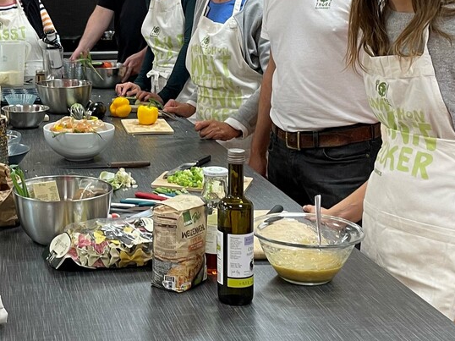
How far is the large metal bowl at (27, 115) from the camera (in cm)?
305.1
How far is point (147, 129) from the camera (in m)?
2.994
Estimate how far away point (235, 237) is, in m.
1.470
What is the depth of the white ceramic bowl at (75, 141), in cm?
249.0
